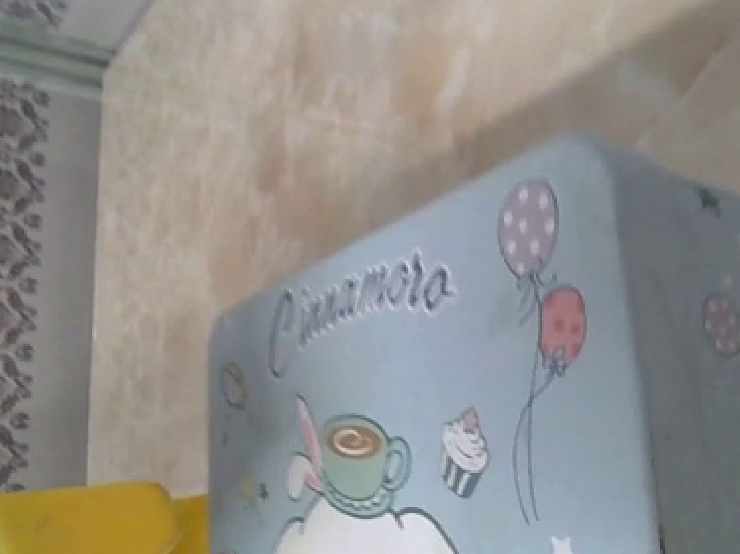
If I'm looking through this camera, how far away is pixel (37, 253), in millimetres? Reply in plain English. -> From the lens, pixel (37, 253) is about 761 millimetres away.
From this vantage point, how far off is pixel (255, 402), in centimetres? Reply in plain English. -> The distance between the lens and pixel (255, 402) is 23.1 centimetres.
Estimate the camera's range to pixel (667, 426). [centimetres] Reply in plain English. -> From the viewpoint of this photo, pixel (667, 426) is 11.7 centimetres away.
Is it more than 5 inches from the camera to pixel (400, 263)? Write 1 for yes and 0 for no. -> 1
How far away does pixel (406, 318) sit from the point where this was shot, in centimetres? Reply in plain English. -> Pixel (406, 318) has a depth from the camera of 17.0 centimetres.
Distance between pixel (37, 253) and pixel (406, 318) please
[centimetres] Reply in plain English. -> The segment joining pixel (37, 253) and pixel (406, 318) has a length of 66.5 centimetres.
